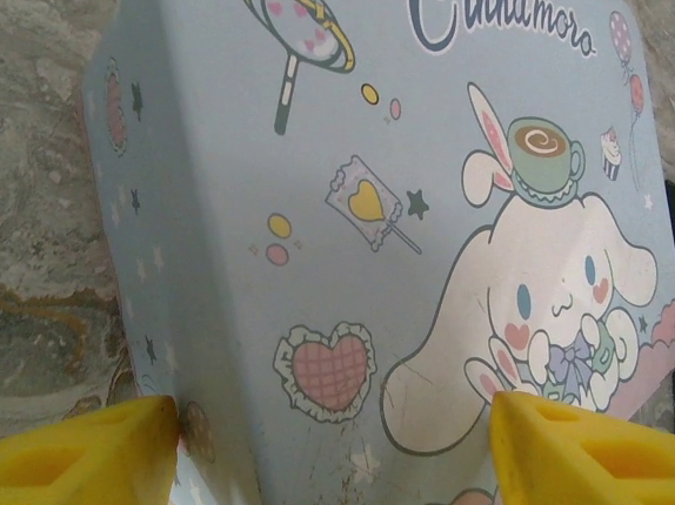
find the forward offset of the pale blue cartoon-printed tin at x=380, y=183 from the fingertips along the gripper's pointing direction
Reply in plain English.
The axial distance from the jaws to the pale blue cartoon-printed tin at x=380, y=183 is 0.012 meters.
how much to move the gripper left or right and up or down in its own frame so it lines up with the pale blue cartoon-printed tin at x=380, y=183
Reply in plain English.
To center the pale blue cartoon-printed tin at x=380, y=183 on the tool axis, the gripper moves 0.009 meters to the right and 0.046 meters up.
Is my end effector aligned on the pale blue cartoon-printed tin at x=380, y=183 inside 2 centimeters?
No.
